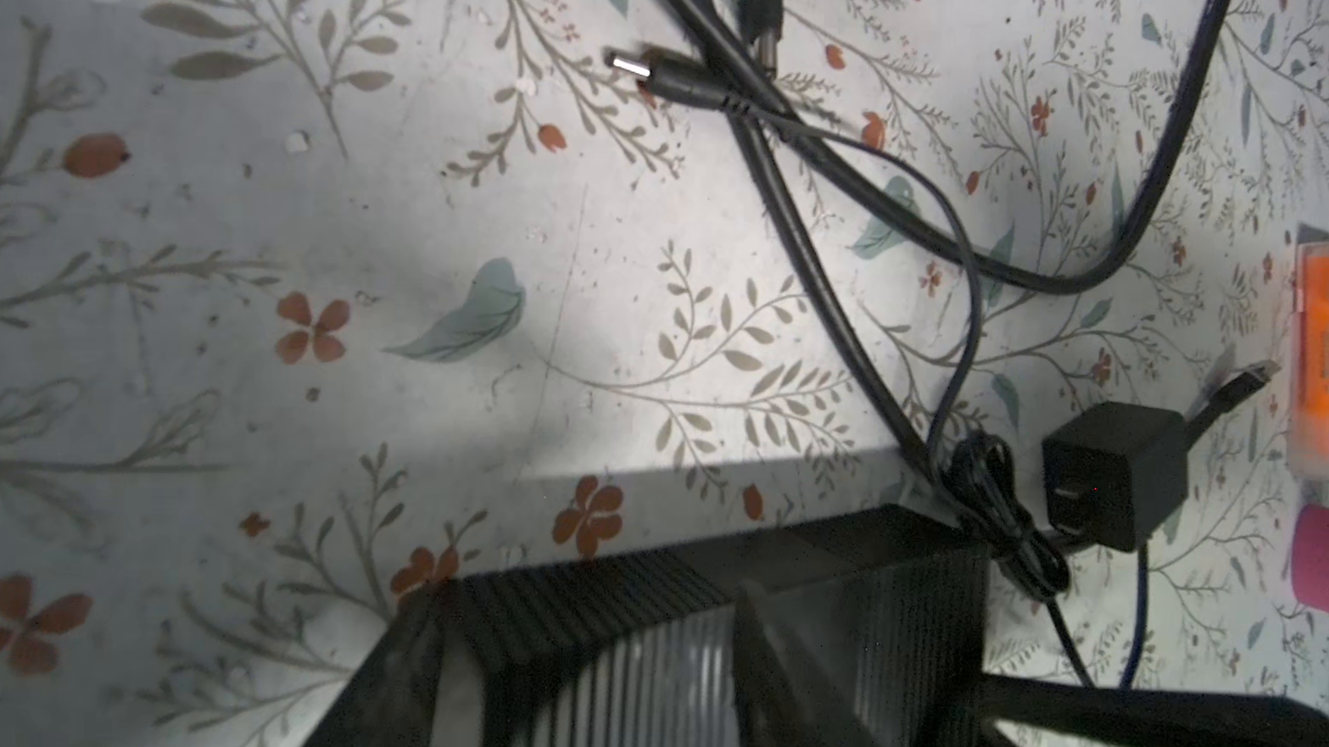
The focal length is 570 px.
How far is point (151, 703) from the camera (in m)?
0.090
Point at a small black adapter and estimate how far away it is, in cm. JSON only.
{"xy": [1114, 459], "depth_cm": 20.0}
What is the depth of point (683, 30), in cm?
13.6
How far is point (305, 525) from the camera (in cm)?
10.0
